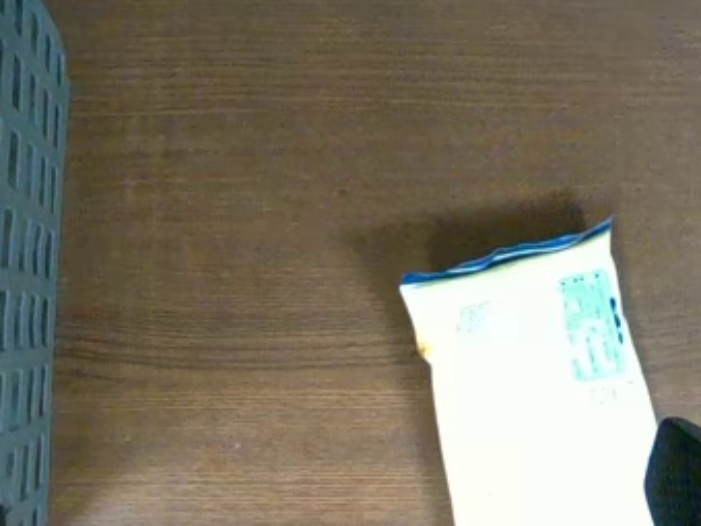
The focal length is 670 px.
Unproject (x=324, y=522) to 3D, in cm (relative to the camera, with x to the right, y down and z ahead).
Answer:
(-1.6, 15.3, 40.5)

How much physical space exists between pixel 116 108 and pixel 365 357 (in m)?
0.228

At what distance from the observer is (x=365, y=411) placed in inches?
16.24

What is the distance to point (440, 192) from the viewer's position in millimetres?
429

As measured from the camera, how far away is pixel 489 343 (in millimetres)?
388

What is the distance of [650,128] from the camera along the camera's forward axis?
0.438 meters

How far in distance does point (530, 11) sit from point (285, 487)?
34.5 cm

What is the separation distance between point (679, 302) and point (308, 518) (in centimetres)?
26.4

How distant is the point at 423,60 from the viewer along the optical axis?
0.438m

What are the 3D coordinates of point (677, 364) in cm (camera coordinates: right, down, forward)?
(20.1, 6.2, 42.2)

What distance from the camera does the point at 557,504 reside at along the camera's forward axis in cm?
38.5

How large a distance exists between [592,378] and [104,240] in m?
0.305

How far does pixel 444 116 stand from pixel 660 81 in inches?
5.75

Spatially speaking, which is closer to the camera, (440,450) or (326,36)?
(440,450)

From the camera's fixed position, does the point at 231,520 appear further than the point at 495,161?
No

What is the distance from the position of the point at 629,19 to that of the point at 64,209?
393 millimetres

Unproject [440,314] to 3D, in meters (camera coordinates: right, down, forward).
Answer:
(0.052, 0.029, 0.394)

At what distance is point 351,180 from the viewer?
0.428m

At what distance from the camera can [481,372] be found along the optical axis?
38.9cm

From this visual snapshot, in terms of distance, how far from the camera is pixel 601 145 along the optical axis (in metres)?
0.436

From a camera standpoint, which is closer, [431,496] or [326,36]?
[431,496]
